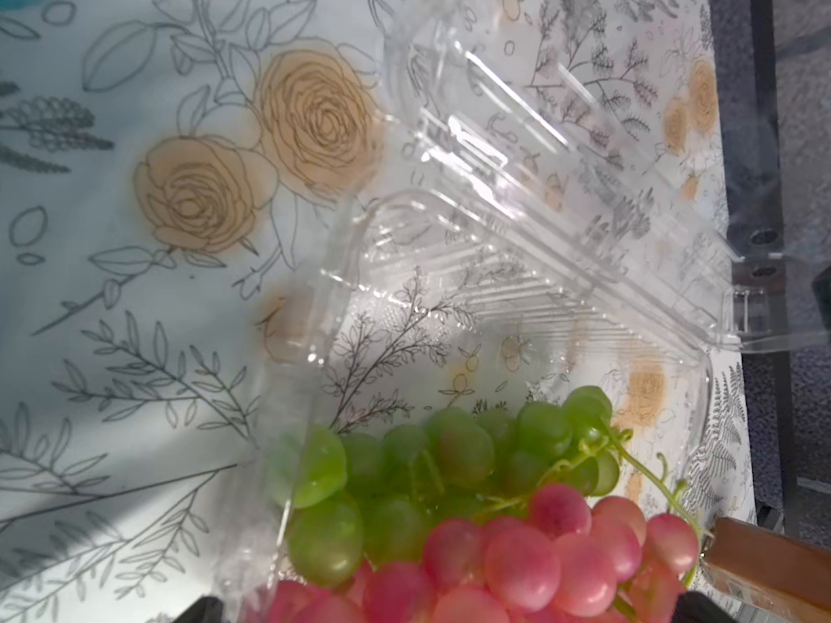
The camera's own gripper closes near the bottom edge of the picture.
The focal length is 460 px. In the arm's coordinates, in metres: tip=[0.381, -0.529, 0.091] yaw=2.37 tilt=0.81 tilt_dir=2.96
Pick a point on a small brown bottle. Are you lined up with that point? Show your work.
Small brown bottle: at (800, 584)
Spot straight below the gripper: (313, 521)
Error right in the picture ≈ 0.303 m
Error up in the picture ≈ -0.101 m
Picture right, in the arm's axes = (cos(yaw), sin(yaw)) = (cos(2.37), sin(2.37)) = (-0.717, 0.697)
Picture up, in the arm's axes = (-sin(yaw), cos(yaw)) = (-0.697, -0.717)
Move = error right · picture right + error up · picture up = 0.303 · (-0.717, 0.697) + (-0.101) · (-0.697, -0.717) = (-0.147, 0.284) m
Target = tip + move = (0.381, -0.529) + (-0.147, 0.284) = (0.234, -0.245) m
Distance to move = √((-0.147)² + 0.284²) = 0.320 m
Lined up (within 0.02 m)? 0.320 ≥ 0.02, so no
